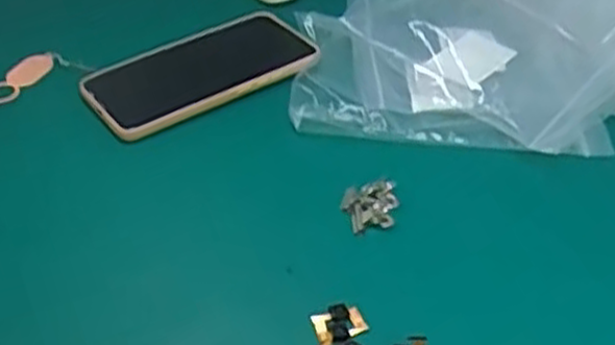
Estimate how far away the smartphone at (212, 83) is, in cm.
56.7
